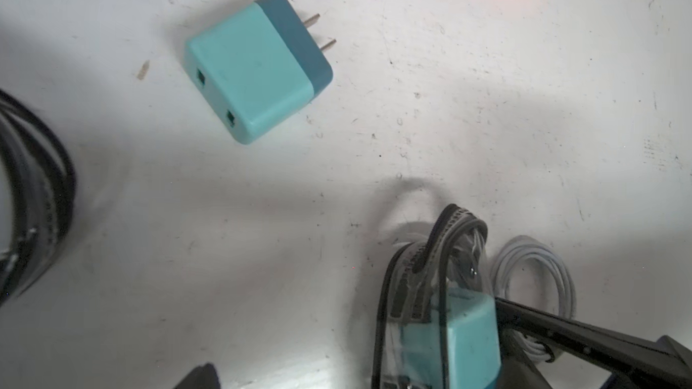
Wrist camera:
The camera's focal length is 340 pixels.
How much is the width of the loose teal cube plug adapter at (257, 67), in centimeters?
About 4.9 centimeters

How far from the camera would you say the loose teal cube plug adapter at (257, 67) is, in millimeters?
About 130 millimeters

